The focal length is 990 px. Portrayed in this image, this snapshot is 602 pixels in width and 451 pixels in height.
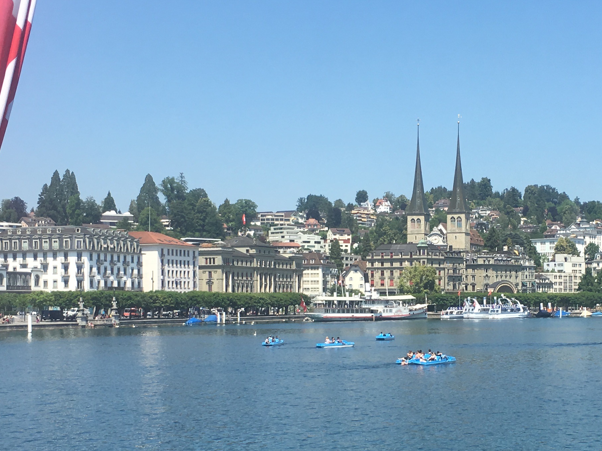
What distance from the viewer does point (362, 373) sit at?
212 ft

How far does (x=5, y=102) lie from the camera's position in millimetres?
9459

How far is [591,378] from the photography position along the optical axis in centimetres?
5818

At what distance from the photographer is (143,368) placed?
218 ft

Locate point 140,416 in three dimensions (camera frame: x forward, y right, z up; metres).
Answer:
(42.64, -6.79, -8.20)

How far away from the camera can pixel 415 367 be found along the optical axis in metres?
68.4

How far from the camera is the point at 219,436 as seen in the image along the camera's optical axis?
37.0 m

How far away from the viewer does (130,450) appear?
33812 millimetres

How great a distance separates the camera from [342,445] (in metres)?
34.3

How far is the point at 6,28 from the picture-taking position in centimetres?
946
